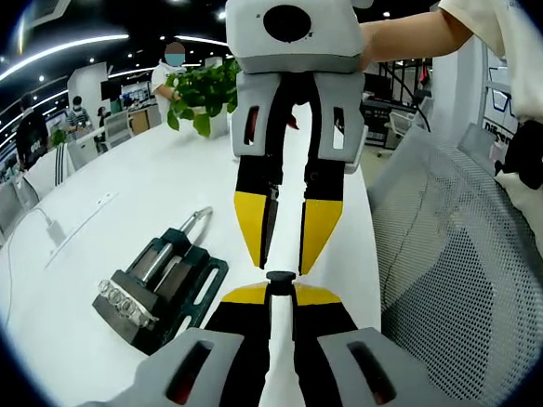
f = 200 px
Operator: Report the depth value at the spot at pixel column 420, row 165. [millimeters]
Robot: 234 mm
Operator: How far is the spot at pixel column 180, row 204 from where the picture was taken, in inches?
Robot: 13.5 in
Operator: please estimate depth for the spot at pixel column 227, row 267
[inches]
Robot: 8.9 in
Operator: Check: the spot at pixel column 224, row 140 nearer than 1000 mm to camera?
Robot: yes
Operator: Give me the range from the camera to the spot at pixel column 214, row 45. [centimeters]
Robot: 418.0 cm
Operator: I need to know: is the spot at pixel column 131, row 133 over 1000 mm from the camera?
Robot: yes
